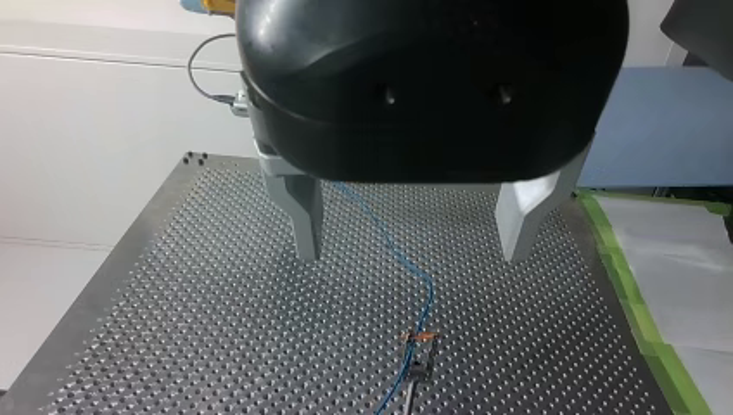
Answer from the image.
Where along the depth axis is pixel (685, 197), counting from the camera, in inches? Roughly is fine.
roughly 45 inches
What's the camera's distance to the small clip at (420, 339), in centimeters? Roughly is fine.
roughly 50 centimeters
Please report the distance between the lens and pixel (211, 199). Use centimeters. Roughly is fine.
roughly 97 centimeters
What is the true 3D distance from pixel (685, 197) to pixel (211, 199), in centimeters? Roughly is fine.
roughly 99 centimeters
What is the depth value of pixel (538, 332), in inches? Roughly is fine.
roughly 29 inches
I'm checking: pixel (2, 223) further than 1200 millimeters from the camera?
yes
